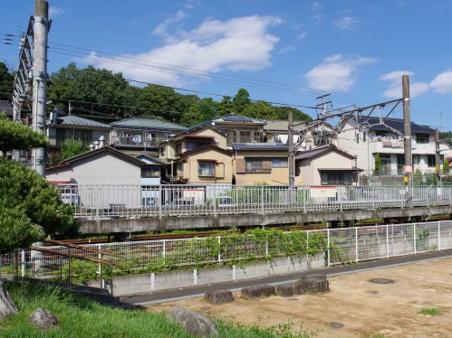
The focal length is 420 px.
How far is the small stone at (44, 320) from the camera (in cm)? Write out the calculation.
Endpoints: (29, 319), (58, 319)
Physical span ≈ 35.7 cm
Span in pixels = 58 − 29 = 29 px
Distance from the camera = focal length × physical span ÷ span in pixels = 420 × 35.7 ÷ 29 = 517.0 cm
